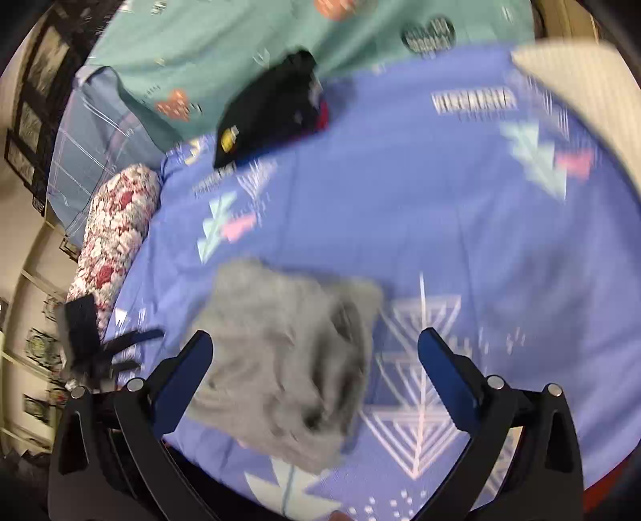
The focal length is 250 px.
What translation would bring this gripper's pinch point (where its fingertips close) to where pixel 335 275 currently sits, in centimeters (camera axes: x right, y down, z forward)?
(2.0, -2.0, 15.7)

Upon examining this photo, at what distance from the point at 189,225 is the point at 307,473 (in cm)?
55.6

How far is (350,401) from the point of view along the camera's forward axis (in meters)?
0.190

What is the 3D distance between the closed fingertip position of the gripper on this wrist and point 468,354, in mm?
145

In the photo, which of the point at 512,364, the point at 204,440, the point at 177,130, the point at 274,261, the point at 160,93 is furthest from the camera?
the point at 177,130

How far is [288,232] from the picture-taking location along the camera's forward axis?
36.5cm

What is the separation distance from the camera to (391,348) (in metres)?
0.213

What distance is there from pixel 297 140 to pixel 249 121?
10.7 cm

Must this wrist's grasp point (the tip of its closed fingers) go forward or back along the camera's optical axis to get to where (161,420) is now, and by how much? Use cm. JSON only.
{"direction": "back", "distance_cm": 7.3}

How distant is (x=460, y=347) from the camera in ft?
0.598

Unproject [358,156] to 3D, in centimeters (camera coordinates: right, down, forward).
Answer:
(6.5, -17.0, 37.1)

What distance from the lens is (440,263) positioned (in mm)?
234

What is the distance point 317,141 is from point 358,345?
37.7 centimetres

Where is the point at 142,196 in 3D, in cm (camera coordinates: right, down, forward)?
(-60.6, -22.2, 67.2)

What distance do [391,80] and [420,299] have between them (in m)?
0.457

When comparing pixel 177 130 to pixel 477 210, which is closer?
pixel 477 210

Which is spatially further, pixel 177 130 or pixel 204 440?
pixel 177 130

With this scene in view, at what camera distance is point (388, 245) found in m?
0.275

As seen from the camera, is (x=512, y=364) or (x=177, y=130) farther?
(x=177, y=130)

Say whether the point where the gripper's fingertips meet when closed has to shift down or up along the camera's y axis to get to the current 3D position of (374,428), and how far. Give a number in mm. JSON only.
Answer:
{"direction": "down", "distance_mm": 110}

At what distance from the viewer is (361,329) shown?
21.2 cm

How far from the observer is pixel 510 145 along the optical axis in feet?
0.841

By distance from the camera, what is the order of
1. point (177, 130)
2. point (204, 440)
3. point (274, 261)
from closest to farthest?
point (204, 440) < point (274, 261) < point (177, 130)

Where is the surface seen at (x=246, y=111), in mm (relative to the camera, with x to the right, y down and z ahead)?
(-141, -299, 411)

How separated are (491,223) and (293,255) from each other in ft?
0.840

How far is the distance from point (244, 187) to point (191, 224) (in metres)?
0.169

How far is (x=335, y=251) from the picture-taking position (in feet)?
1.004
